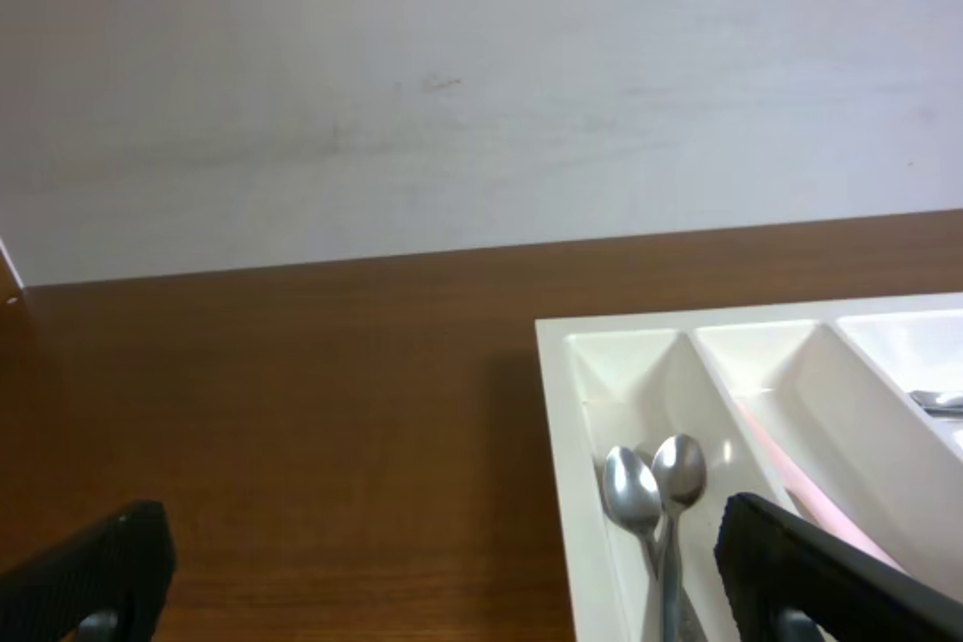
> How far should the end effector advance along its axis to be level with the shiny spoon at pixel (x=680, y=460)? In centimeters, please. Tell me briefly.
16.5 centimetres more.
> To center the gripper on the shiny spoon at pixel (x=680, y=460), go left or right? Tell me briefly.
Confirmed: right.
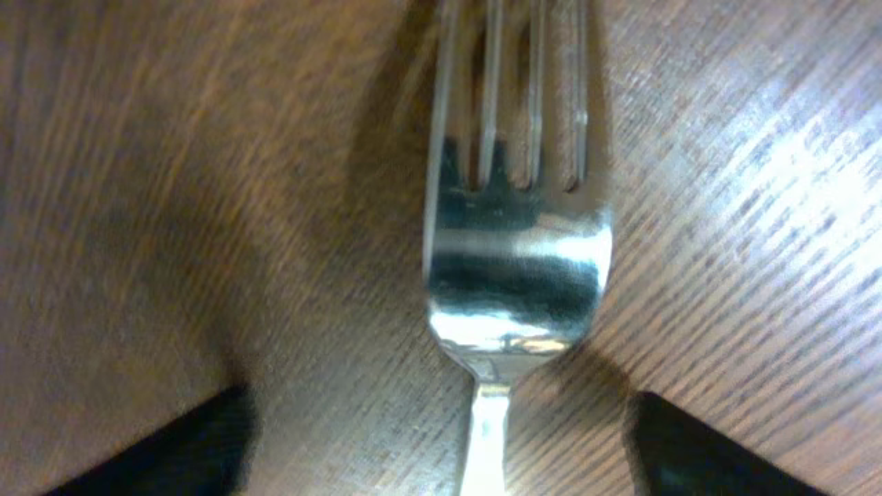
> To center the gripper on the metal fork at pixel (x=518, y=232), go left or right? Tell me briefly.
Confirmed: right.
